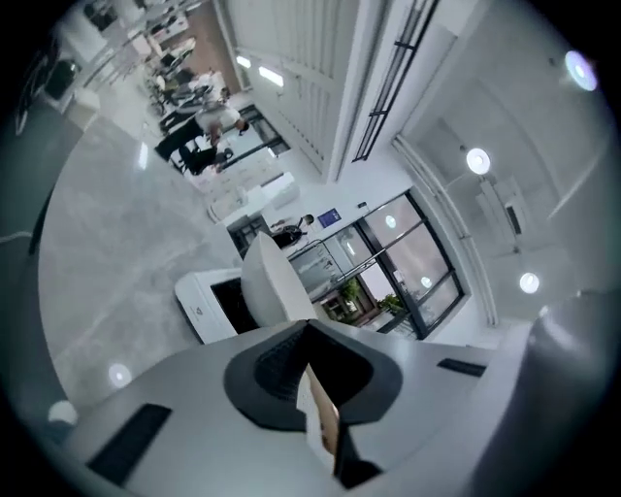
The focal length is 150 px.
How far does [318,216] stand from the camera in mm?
2967

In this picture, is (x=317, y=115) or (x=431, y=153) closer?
(x=317, y=115)

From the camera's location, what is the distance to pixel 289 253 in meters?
2.88

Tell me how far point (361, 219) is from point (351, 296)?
1761mm

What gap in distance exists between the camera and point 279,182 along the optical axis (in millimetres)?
2713

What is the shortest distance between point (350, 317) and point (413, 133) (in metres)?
4.79

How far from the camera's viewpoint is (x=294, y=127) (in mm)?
3291

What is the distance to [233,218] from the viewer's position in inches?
99.08

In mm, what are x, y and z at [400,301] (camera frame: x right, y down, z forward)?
(2141, 1225, 2954)

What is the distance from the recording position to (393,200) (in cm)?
326.3

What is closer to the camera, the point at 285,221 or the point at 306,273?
the point at 285,221

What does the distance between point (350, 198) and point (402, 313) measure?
287.1cm

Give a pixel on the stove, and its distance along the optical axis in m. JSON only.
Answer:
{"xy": [199, 306], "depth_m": 0.232}

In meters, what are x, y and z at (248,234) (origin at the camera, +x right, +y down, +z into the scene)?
(-1.190, -0.285, 2.865)

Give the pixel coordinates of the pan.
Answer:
(273, 281)

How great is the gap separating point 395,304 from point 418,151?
397.4 cm

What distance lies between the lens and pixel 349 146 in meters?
2.04

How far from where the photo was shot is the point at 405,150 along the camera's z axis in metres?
2.87
